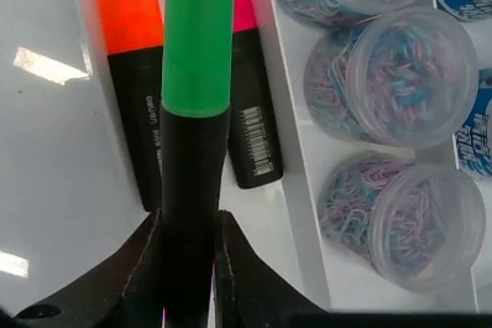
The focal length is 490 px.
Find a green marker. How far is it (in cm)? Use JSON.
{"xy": [199, 1], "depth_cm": 10.0}
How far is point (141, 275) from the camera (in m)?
0.093
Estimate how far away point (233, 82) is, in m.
0.222
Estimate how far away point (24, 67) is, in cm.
21.3
